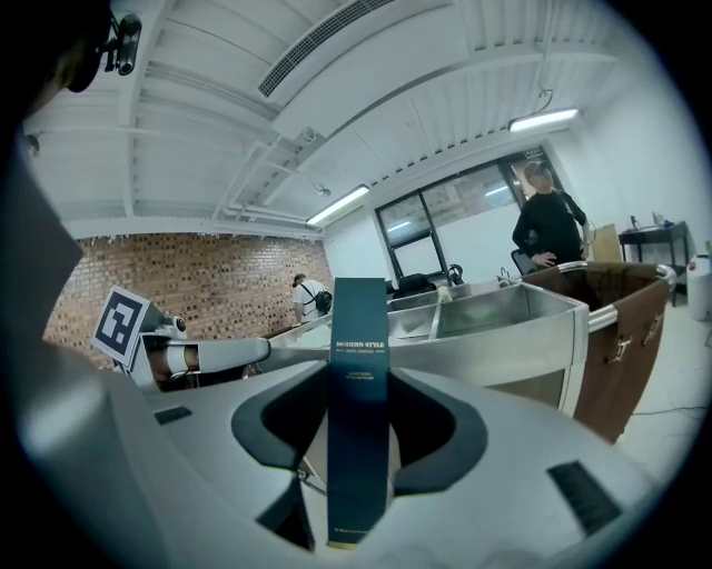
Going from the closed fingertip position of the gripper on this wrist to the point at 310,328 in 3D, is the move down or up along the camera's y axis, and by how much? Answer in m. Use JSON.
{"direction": "down", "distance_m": 0.153}

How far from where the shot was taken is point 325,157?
6.126 ft

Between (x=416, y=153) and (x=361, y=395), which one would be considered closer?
(x=361, y=395)

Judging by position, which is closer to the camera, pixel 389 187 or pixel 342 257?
pixel 389 187

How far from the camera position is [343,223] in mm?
3424

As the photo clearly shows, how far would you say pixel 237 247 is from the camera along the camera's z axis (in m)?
2.159

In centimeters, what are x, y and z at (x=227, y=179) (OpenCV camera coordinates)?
(-156.5, -123.3, 153.1)

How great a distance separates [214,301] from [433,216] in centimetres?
364.6

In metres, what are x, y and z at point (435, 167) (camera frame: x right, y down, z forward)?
(1.261, -1.846, 2.249)

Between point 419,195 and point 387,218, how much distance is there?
2.530 ft

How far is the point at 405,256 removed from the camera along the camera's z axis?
10.425 feet

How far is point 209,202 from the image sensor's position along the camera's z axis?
173.6 centimetres

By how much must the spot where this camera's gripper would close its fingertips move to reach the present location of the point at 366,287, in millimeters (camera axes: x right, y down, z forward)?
(13, -49, 9)

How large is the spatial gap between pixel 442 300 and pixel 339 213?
10.615 feet

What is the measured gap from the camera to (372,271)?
322.9cm

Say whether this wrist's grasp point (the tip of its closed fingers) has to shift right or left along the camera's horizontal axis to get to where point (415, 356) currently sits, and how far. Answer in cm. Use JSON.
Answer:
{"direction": "right", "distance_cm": 9.1}

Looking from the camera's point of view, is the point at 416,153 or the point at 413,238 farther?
the point at 413,238

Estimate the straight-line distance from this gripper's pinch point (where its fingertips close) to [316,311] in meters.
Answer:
2.016

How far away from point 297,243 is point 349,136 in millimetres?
2143

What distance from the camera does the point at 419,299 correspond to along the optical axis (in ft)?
2.064

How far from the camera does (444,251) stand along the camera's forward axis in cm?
274.5

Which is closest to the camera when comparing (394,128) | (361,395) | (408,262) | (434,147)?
(361,395)

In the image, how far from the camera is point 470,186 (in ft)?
7.621

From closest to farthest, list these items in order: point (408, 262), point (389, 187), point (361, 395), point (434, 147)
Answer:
1. point (361, 395)
2. point (434, 147)
3. point (389, 187)
4. point (408, 262)

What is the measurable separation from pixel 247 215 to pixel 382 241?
2.333 meters

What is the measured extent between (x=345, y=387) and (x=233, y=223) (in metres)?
2.743

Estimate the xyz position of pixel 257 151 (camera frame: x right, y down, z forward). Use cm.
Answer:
(-98.6, -128.6, 126.2)
